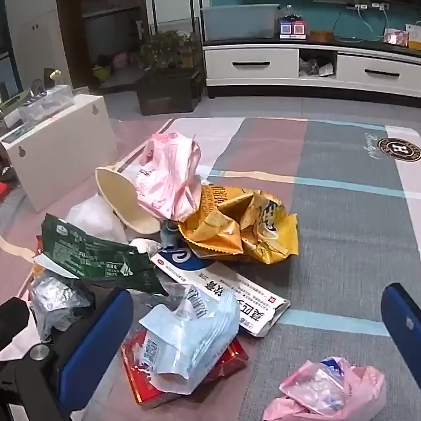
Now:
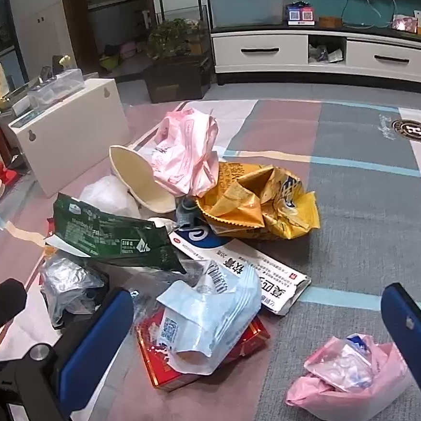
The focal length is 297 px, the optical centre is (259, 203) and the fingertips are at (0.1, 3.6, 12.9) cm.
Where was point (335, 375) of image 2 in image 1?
[309, 397]
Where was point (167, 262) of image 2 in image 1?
[149, 286]
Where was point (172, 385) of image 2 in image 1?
[155, 402]
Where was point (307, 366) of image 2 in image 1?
[282, 388]
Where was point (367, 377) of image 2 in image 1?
[339, 400]
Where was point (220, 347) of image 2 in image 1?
[198, 370]
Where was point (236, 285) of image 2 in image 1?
[215, 310]
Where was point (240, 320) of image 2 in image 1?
[218, 344]
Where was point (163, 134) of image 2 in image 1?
[148, 156]
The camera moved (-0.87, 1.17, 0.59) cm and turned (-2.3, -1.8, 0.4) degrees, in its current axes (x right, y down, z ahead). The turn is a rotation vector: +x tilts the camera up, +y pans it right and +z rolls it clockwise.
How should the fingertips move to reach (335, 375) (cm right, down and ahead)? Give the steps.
Same point in image 1: (309, 397)
Lens distortion: too large to triangulate
Estimated depth ≈ 15.0 cm
Right of the camera ≈ 4.5 cm
Down from the camera ≈ 10.2 cm
Offset = (right, down, depth) − fingertips = (4.5, 10.2, 15.0) − (0.1, 3.6, 12.9) = (4.4, 6.6, 2.1) cm
Between the fingers? no
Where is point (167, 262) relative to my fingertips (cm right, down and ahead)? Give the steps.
Same point in image 1: (149, 286)
Lens distortion: too large to triangulate
Estimated depth ≈ 21.2 cm
Right of the camera ≈ -6.9 cm
Down from the camera ≈ 4.4 cm
Offset = (right, down, depth) − fingertips = (-6.9, 4.4, 21.2) − (0.1, 3.6, 12.9) = (-7.0, 0.8, 8.3) cm
Between the fingers? no
